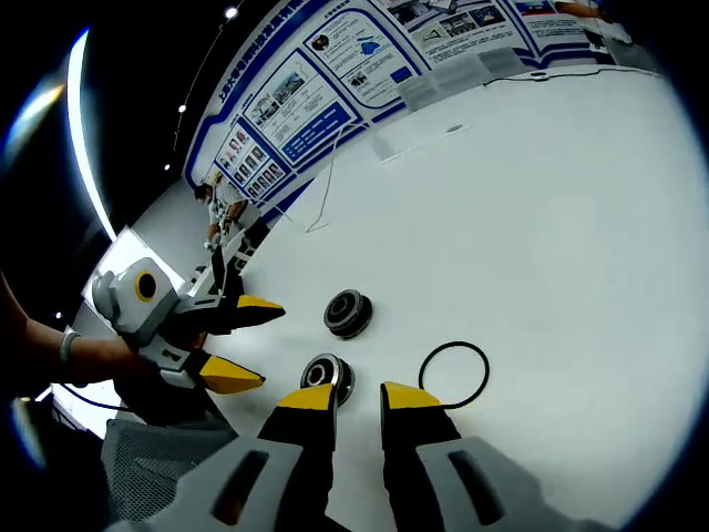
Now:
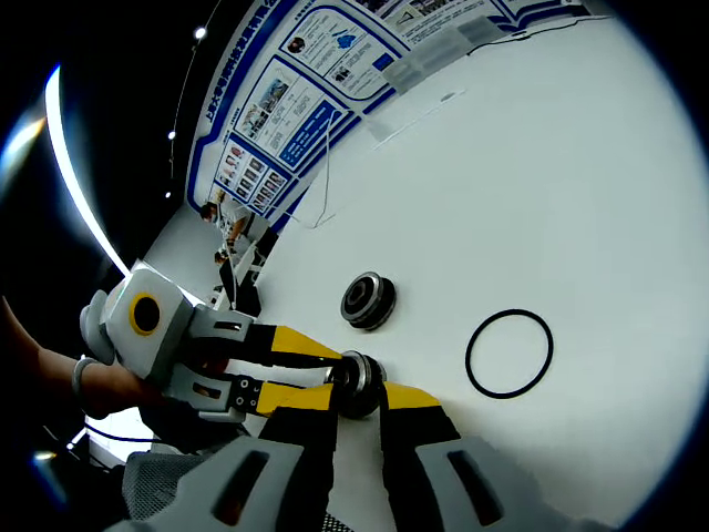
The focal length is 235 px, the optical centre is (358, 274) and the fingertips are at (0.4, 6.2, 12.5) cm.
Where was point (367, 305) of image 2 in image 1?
[347, 317]
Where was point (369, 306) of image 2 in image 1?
[348, 318]
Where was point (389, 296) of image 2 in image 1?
[366, 312]
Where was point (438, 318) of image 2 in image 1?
[403, 337]
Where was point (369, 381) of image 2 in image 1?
[340, 381]
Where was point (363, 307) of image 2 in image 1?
[344, 319]
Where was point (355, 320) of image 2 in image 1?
[334, 328]
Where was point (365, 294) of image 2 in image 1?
[346, 308]
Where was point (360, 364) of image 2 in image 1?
[335, 365]
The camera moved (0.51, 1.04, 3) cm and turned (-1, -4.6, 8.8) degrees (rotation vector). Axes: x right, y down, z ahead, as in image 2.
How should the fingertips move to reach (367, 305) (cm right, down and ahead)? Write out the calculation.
In image 1: (347, 317)
Lens distortion: small
Corrected for the turn = (347, 317) rotated by (1, 4.6, -8.8) degrees = (372, 313)
Disparity in y = 313 - 305 = 8 px, too small to triangulate
Depth by eye: about 15.8 cm
Right of the camera = (x - centre x) * depth / focal length = (367 - 358) * 15.8 / 235 = 0.6 cm
Down from the camera = (y - centre y) * depth / focal length = (305 - 274) * 15.8 / 235 = 2.1 cm
Offset = (right, down, depth) - fingertips = (0.6, 2.1, 15.8) - (0.4, 6.2, 12.5) = (0.2, -4.1, 3.3) cm
Between the fingers? no
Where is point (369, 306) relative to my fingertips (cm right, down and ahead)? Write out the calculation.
In image 1: (348, 318)
Lens distortion: small
Corrected for the turn = (348, 318) rotated by (1, 4.6, -8.8) degrees = (373, 313)
Disparity in y = 313 - 306 = 7 px, too small to triangulate
Depth by eye: about 15.6 cm
Right of the camera = (x - centre x) * depth / focal length = (369 - 358) * 15.6 / 235 = 0.7 cm
Down from the camera = (y - centre y) * depth / focal length = (306 - 274) * 15.6 / 235 = 2.1 cm
Offset = (right, down, depth) - fingertips = (0.7, 2.1, 15.6) - (0.4, 6.2, 12.5) = (0.3, -4.1, 3.1) cm
Between the fingers? no
